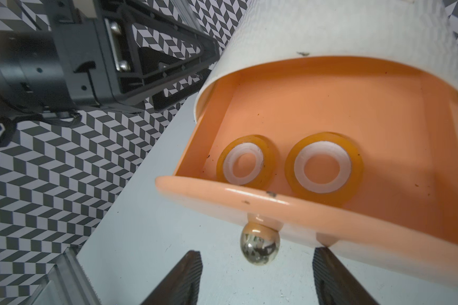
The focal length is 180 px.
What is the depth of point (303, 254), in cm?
26.4
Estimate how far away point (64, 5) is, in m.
0.11
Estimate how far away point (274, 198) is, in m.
0.07
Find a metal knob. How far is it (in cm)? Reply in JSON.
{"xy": [259, 240], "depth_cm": 8.5}
